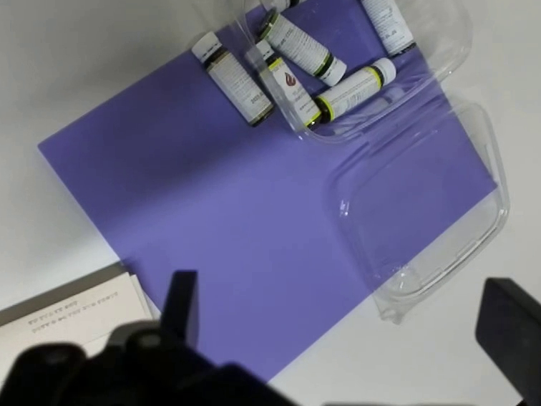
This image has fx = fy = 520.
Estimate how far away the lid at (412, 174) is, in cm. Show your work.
Actual span ~ 15.7 cm
Edges: (384, 120), (460, 267)
Span in pixels = sqrt((460 - 384)**2 + (267 - 120)**2) = 165 px
Distance from the camera = focal length * actual span / span in pixels = 520 * 15.7 / 165 = 49.5 cm
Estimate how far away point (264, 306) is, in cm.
43.8
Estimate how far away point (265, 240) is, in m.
0.438
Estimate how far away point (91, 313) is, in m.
0.376
